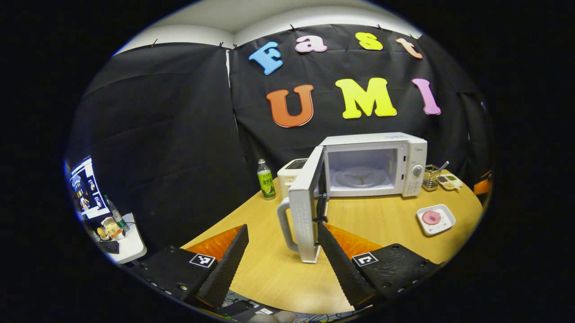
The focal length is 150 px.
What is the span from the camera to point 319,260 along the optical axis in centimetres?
24.9

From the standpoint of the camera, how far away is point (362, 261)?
0.198ft

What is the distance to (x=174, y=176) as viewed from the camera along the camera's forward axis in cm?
61.3

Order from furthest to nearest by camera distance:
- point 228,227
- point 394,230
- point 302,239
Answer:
point 228,227 → point 394,230 → point 302,239

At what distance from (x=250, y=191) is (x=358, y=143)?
0.769 metres

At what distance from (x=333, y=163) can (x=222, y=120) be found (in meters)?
0.694

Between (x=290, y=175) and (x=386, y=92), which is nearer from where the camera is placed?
(x=290, y=175)

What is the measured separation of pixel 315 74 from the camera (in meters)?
0.705

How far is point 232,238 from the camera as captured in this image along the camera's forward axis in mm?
107

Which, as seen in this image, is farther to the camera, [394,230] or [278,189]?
[278,189]

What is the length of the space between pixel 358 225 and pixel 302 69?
95.7 cm

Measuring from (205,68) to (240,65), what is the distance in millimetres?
277

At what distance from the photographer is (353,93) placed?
671mm

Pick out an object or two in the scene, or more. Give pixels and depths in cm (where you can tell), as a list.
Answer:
- white microwave [411, 157]
- green-labelled bottle [266, 179]: 57.3 cm
- white toaster [290, 170]: 50.8 cm
- small side table [132, 244]

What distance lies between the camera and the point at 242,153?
2.925 feet

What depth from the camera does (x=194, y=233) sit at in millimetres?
663

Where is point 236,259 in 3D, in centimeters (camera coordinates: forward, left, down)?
(8.9, 4.2, 9.1)

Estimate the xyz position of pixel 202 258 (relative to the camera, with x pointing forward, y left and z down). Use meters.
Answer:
(0.062, 0.055, 0.072)
